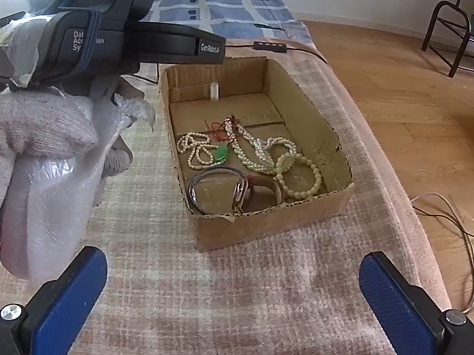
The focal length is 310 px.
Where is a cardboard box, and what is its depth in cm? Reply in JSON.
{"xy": [256, 89], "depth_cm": 47.0}
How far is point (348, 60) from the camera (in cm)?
132.5
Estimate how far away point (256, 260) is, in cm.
28.5
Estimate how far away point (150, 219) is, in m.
0.312
